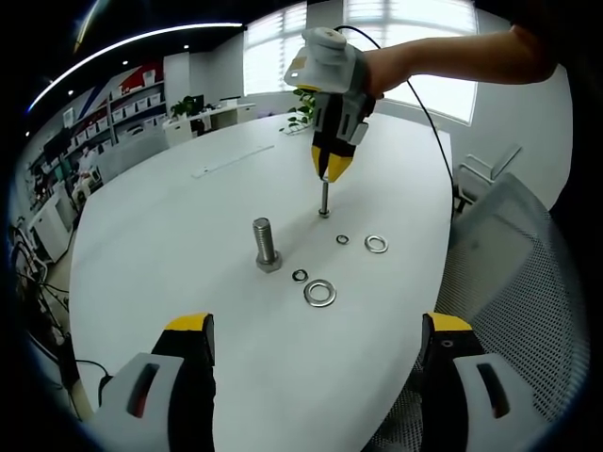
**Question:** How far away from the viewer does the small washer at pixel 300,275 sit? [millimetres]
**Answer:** About 239 millimetres

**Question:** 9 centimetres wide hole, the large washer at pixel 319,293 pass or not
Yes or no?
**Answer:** Yes

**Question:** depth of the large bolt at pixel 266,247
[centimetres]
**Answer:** About 22.5 centimetres

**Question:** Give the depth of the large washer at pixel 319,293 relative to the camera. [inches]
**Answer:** About 8.6 inches

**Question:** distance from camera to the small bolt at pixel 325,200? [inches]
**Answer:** About 12.3 inches

